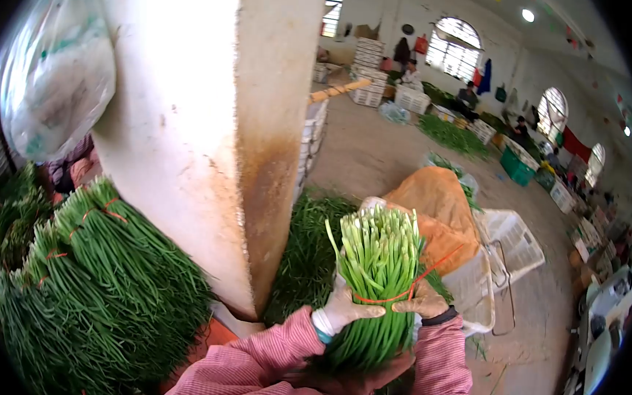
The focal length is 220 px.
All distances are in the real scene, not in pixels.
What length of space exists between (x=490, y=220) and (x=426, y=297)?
1.24m

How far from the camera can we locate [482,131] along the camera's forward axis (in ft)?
11.55

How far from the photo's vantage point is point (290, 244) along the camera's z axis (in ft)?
3.37

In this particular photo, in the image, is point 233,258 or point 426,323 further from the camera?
point 233,258

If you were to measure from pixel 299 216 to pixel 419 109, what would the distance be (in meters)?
3.78

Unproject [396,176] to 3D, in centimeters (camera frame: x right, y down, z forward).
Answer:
(68.0, -17.5, 180.6)

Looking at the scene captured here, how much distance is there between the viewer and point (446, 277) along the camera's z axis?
1000 mm

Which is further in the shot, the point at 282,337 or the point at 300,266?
the point at 300,266

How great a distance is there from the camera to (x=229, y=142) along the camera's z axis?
0.30 meters

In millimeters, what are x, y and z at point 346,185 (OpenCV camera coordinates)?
(217, -84, 1569)

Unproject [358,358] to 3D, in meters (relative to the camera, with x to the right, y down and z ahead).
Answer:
(0.090, 0.332, 0.368)

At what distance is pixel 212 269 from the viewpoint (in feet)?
2.03

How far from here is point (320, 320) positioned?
12.69 inches

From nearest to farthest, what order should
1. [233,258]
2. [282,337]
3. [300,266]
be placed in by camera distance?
[282,337]
[233,258]
[300,266]

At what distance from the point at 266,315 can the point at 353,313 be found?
0.64m

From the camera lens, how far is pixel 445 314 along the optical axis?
28.9 centimetres

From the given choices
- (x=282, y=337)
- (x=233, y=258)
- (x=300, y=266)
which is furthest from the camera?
(x=300, y=266)

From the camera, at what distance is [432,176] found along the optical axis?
118.0 cm

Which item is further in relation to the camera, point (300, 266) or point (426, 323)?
point (300, 266)

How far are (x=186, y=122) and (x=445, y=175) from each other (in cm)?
129.4

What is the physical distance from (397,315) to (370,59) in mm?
4088

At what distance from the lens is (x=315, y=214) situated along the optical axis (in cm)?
115.3

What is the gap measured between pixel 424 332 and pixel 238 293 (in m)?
0.56
